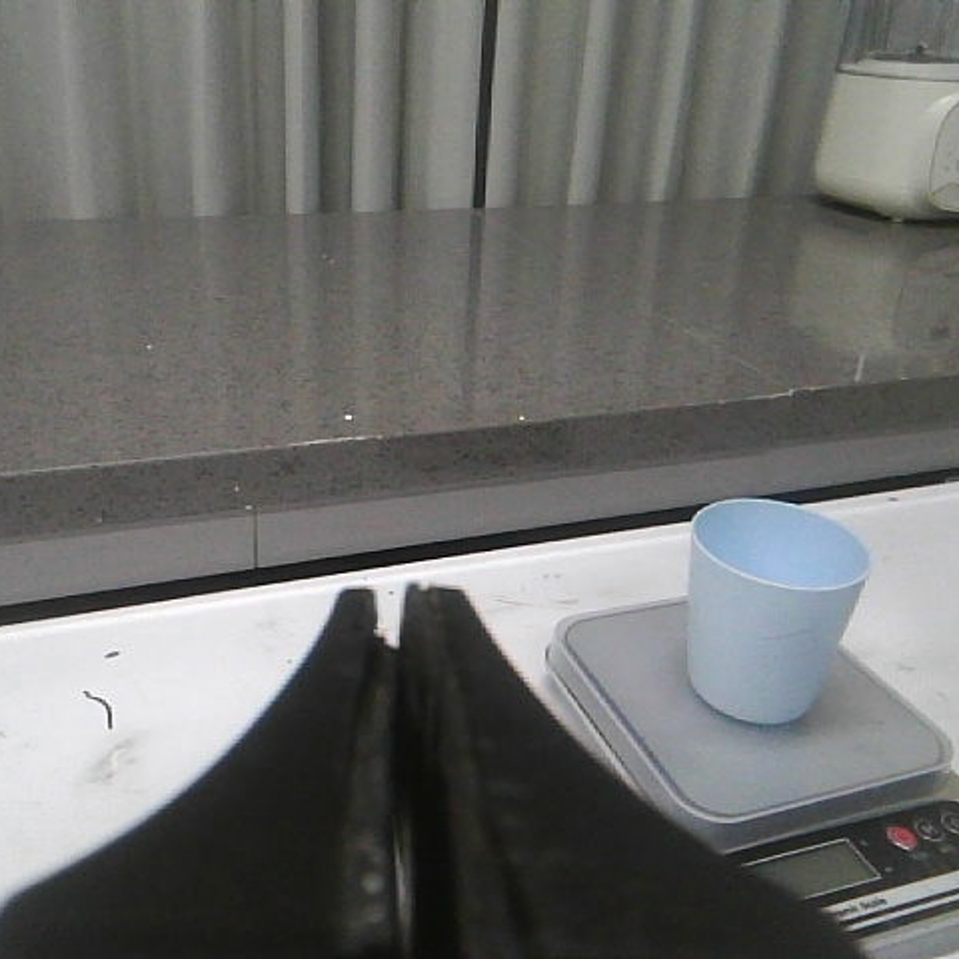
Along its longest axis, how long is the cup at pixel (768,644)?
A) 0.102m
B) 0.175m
A) 0.102m
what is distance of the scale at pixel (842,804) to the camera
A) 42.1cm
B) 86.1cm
A) 42.1cm
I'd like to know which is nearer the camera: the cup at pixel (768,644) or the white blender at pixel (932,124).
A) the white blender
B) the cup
B) the cup
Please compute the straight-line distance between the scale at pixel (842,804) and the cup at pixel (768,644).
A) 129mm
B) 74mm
B) 74mm
